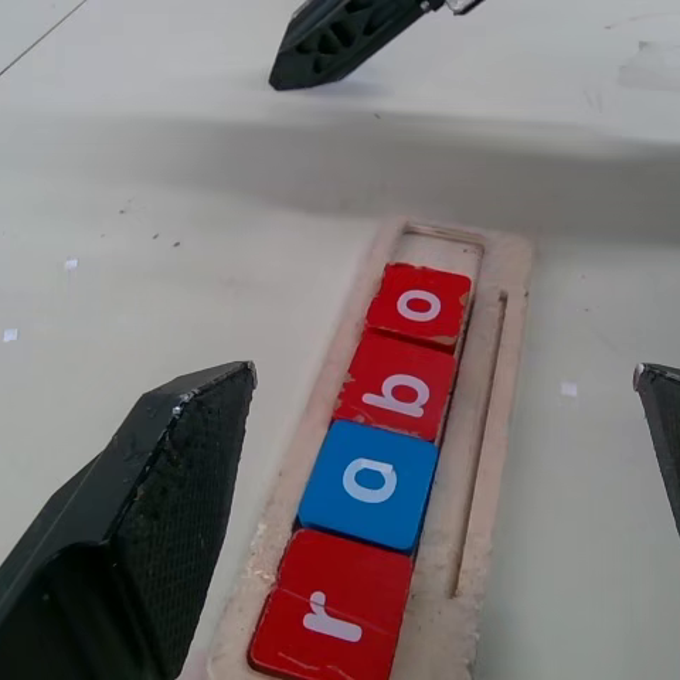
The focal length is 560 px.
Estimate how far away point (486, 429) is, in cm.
16.7
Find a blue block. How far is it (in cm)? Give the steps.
Position in the image: (371, 478)
Endpoints: (313, 469), (427, 500)
Apparent size = √((427 − 313)² + (500 − 469)²) = 118 px
Actual size ≈ 3.2 cm
Distance from the camera = focal length × actual size / apparent size = 560 × 3.2 / 118 = 15.2 cm
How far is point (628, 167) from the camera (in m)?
0.258
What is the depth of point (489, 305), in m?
0.200
